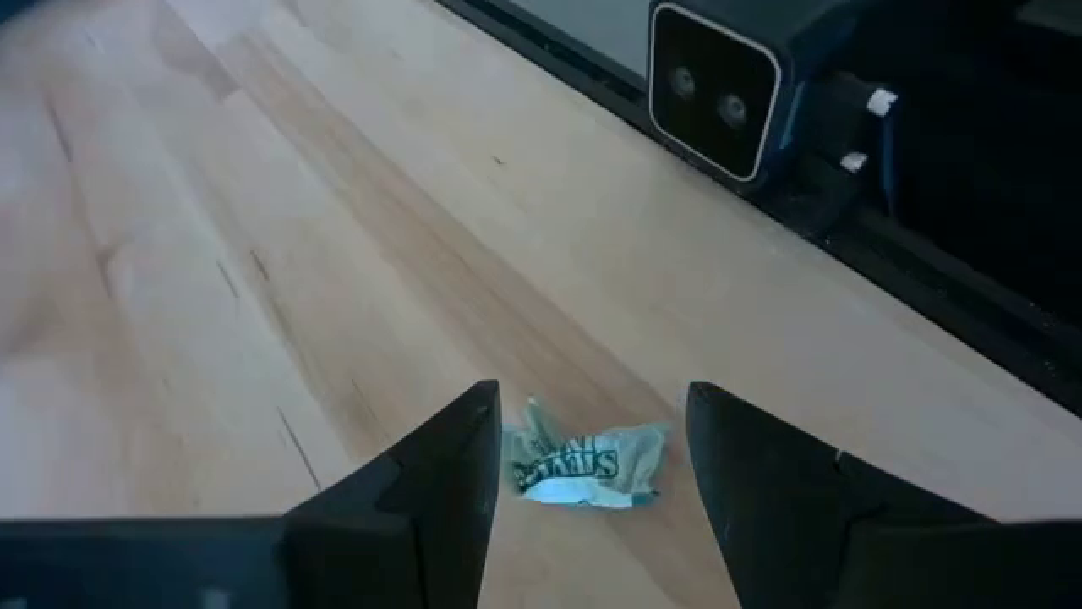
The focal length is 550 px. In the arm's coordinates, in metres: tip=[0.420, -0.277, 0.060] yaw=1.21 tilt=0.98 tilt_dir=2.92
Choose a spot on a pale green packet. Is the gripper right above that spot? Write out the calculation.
Pale green packet: at (587, 471)
Going straight down, the gripper lands at: (613, 461)
Error right in the image ≈ -0.007 m
Error up in the image ≈ -0.002 m
Image right, in the arm's axes = (cos(yaw), sin(yaw)) = (cos(1.21), sin(1.21)) = (0.353, 0.936)
Image up, in the arm's axes = (-sin(yaw), cos(yaw)) = (-0.936, 0.353)
Move = error right × image right + error up × image up = -0.007 × (0.353, 0.936) + (-0.002) × (-0.936, 0.353) = (-0.001, -0.007) m
Target = tip + move = (0.420, -0.277) + (-0.001, -0.007) = (0.419, -0.284) m
Length of the move = √((-0.001)² + (-0.007)²) = 0.007 m
Lined up (within 0.02 m)? 0.007 < 0.02, so yes
